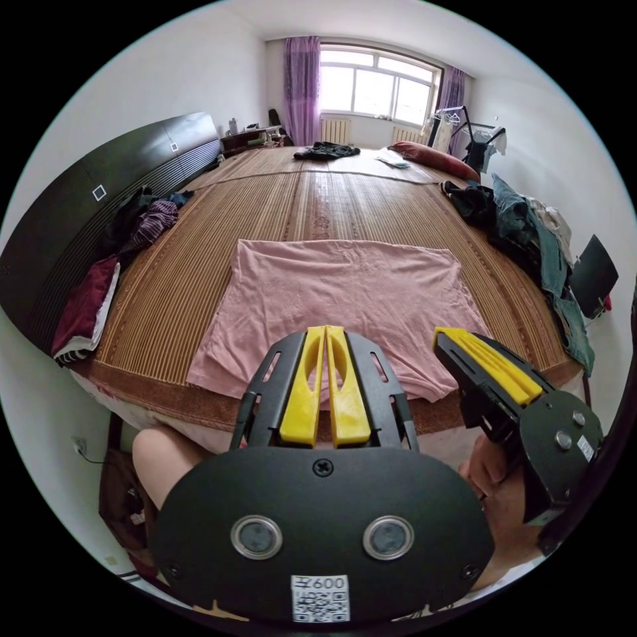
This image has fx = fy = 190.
Question: Depth estimate for the point at (382,308), please.
(A) 0.97 meters
(B) 0.65 meters
(C) 2.15 meters
(D) 1.44 meters
Answer: B

Question: Depth reading at the point at (312,225)?
(A) 0.91 meters
(B) 1.81 meters
(C) 0.46 meters
Answer: A

Question: Which is farther from the spot the photo was taken from, the point at (190,411) or the point at (403,223)?
(A) the point at (403,223)
(B) the point at (190,411)
Answer: A

Question: I need to know if the point at (260,313) is closer than 1.2 meters to the camera.
(A) Yes
(B) No
Answer: A

Question: Checking: how far is the point at (471,320) from my camera right now?
(A) 0.61 meters
(B) 1.16 meters
Answer: A

Question: How far back from the lens is the point at (363,330)?
(A) 1.07 meters
(B) 1.91 meters
(C) 0.60 meters
(D) 3.40 meters
Answer: C

